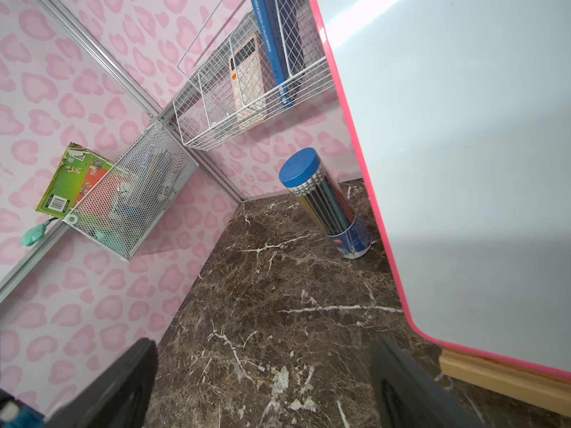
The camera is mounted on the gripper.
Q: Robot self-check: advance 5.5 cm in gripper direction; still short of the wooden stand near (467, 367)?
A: yep
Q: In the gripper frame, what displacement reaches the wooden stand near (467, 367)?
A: right by 19.3 cm; down by 13.0 cm; forward by 7.9 cm
